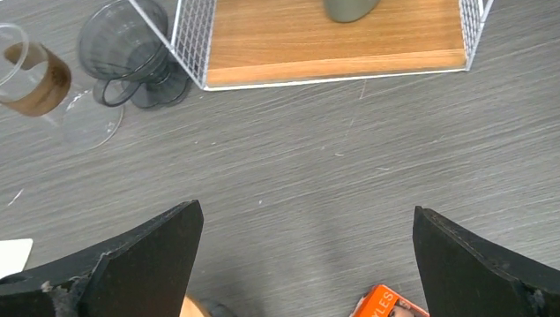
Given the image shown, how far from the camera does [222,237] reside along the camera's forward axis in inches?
15.77

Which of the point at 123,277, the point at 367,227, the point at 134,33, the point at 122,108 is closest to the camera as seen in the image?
the point at 123,277

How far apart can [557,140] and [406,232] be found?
0.173 m

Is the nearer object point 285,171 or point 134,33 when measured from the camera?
point 285,171

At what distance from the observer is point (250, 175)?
0.416 m

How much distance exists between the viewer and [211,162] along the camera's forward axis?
1.423 ft

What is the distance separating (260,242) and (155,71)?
0.731ft

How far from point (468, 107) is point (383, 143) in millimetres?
96

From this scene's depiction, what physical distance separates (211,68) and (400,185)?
0.847ft

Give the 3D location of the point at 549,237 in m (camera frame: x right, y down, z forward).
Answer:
(0.244, 0.071, 0.320)

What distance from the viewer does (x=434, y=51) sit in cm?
39.7

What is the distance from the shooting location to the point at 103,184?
0.460m

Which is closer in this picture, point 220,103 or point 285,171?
point 285,171

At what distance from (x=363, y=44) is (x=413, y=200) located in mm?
181

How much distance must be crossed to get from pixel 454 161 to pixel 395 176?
60 mm

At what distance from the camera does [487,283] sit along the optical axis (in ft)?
0.272

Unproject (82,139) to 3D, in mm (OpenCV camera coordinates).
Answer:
(-242, -22, 490)

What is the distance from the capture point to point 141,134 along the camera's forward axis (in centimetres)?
47.1

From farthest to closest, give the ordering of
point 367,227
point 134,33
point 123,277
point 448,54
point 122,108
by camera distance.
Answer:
point 122,108, point 134,33, point 448,54, point 367,227, point 123,277

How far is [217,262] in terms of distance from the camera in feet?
1.287

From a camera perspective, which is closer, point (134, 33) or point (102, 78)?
point (102, 78)

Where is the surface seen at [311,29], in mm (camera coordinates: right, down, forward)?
(38, -149, 446)

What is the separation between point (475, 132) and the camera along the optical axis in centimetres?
36.9
